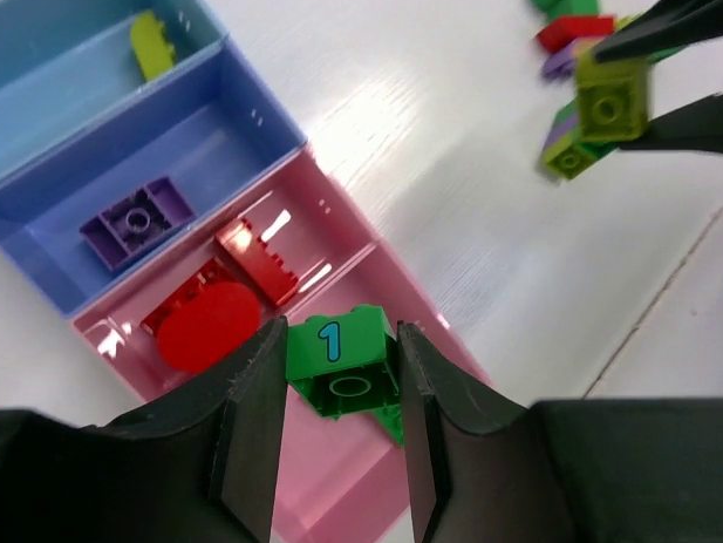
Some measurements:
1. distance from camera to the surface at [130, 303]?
Roughly 12.1 inches.
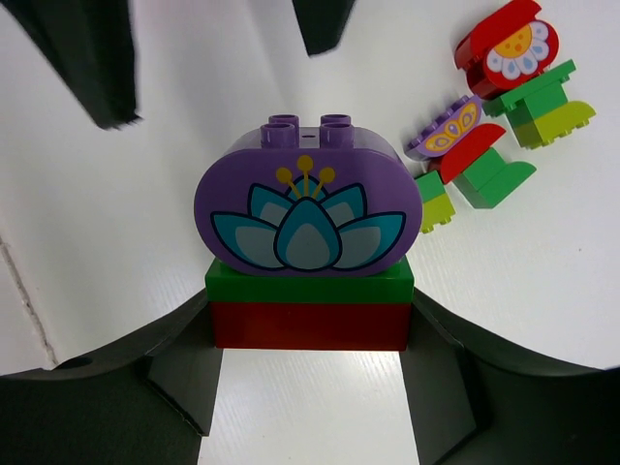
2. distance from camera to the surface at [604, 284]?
Roughly 13.4 inches.
